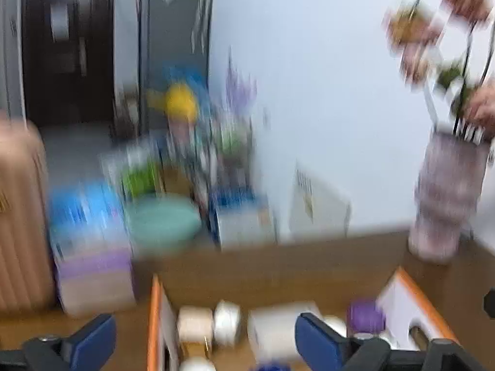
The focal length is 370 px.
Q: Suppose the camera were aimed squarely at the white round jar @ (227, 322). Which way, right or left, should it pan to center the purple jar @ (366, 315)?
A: Right.
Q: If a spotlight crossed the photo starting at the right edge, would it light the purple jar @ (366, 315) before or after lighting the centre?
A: Before.
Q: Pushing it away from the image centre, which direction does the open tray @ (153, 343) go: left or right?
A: Left.
